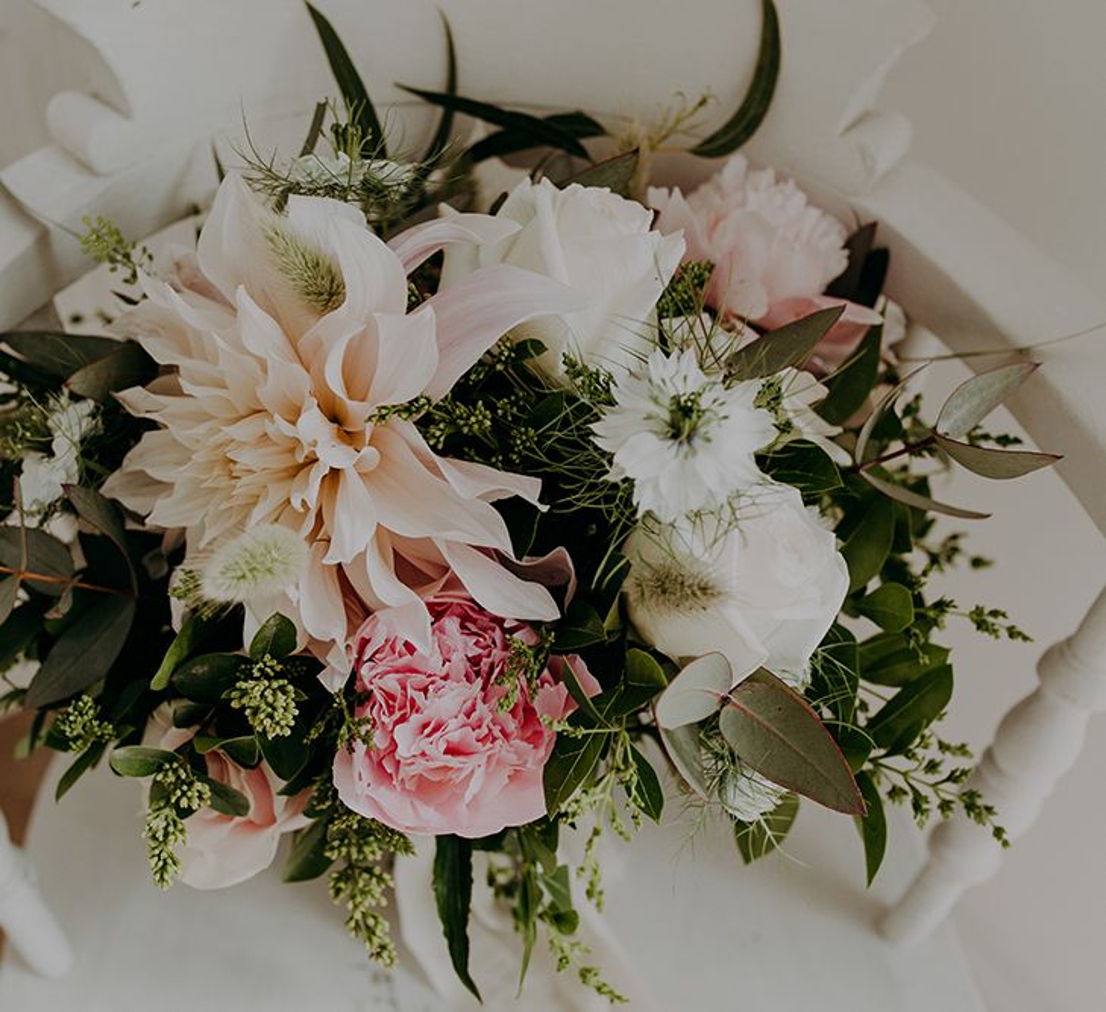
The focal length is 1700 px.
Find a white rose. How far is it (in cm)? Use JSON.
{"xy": [584, 264], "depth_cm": 58.2}
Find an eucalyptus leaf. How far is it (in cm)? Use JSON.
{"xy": [455, 902], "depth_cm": 67.4}
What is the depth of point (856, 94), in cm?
72.6
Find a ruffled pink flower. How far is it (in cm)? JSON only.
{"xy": [329, 408], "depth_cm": 57.6}
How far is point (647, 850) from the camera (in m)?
0.827
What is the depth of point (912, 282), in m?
0.746
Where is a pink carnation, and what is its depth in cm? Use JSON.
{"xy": [452, 724], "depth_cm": 59.0}
